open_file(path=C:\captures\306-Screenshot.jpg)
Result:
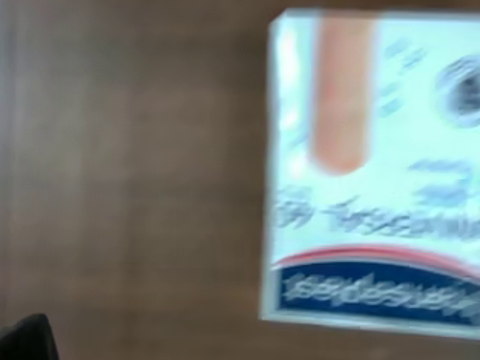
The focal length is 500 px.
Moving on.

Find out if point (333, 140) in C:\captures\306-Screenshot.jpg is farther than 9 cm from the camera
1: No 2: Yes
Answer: 2
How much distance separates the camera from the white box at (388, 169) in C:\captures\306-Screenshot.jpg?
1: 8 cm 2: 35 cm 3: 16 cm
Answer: 3
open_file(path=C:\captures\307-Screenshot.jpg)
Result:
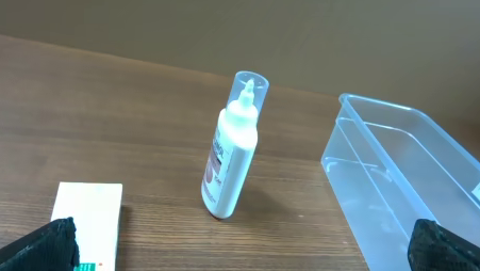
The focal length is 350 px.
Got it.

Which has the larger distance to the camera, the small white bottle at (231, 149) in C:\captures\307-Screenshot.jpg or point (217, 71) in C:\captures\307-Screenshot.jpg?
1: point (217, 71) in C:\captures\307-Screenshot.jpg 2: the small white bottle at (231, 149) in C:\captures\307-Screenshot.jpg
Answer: 1
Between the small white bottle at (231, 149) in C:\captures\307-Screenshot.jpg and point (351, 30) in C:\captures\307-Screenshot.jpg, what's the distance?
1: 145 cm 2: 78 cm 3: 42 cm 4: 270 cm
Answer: 3
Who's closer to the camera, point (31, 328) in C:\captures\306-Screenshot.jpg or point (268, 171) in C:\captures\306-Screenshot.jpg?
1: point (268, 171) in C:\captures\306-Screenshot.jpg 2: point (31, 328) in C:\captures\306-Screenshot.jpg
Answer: 2
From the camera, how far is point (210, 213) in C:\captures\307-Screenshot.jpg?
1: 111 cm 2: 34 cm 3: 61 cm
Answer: 2
